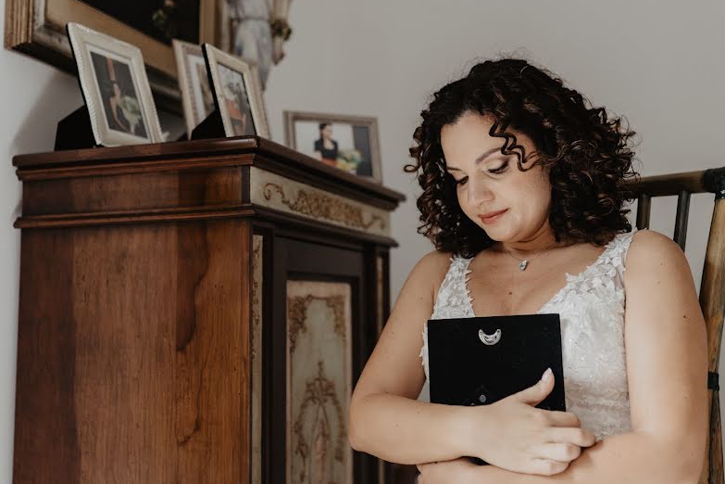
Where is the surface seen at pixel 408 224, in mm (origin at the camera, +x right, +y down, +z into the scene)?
(169, -63, 2949)

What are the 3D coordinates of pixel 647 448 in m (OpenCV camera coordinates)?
(0.36, 0.26, 1.02)

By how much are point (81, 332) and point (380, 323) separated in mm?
790

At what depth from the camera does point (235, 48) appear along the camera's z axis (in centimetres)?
204

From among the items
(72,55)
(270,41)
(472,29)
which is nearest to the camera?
(72,55)

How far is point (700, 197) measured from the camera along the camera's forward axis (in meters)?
2.48

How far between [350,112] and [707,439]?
1.98m

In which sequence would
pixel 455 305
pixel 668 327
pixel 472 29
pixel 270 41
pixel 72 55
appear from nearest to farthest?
1. pixel 668 327
2. pixel 455 305
3. pixel 72 55
4. pixel 270 41
5. pixel 472 29

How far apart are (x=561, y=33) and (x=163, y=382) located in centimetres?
190

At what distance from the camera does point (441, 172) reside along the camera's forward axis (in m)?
1.42

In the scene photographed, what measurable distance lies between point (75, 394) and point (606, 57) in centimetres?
197

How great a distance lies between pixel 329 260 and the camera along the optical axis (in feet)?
5.97

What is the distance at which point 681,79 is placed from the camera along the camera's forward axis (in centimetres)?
252

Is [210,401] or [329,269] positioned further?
[329,269]

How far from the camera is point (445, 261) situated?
1416 mm

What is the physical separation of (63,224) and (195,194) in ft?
0.91

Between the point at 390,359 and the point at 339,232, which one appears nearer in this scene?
the point at 390,359

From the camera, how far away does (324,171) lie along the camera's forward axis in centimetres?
172

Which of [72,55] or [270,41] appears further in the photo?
[270,41]

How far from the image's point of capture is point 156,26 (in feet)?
6.60

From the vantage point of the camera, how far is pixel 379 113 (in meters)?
2.99

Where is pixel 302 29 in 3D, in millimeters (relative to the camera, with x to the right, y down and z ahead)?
(-221, -781, 2969)

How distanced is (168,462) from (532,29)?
1.98m
